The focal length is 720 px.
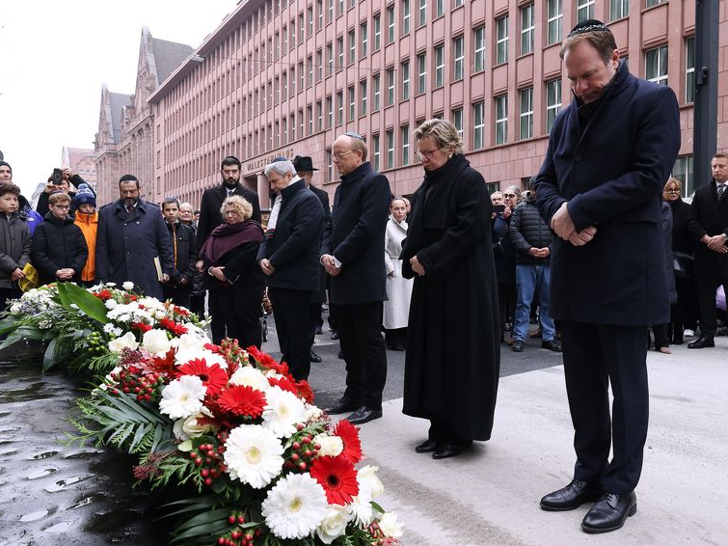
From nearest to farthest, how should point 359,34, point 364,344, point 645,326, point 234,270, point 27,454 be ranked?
point 27,454
point 645,326
point 364,344
point 234,270
point 359,34

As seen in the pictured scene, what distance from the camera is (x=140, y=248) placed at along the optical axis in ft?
26.3

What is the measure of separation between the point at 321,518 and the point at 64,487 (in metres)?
0.52

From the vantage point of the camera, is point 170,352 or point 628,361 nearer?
point 170,352

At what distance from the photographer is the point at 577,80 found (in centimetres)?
311

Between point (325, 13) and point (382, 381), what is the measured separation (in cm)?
4702

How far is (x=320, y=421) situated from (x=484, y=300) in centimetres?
248

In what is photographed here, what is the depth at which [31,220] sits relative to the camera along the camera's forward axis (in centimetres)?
894

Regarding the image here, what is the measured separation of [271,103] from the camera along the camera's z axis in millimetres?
57432

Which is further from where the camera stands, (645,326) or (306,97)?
(306,97)

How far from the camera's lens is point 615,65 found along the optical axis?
10.1 feet

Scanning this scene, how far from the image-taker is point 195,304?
10790 millimetres

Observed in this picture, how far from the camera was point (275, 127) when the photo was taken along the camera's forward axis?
5652 cm

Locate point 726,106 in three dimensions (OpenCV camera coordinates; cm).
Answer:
(932, -428, 1825)

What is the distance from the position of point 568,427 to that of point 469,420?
105 cm

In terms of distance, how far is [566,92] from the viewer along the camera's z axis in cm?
2762

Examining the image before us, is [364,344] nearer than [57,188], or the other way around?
[364,344]

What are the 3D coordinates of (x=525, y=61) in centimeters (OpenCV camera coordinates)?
(676, -889, 3005)

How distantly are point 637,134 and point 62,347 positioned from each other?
8.15 ft

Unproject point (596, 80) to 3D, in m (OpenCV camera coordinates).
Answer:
(1.00, -0.83, 3.06)

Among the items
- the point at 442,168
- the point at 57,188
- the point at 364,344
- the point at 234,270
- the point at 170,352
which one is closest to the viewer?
the point at 170,352

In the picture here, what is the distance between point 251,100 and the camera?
61964mm

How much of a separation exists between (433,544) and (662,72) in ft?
80.8
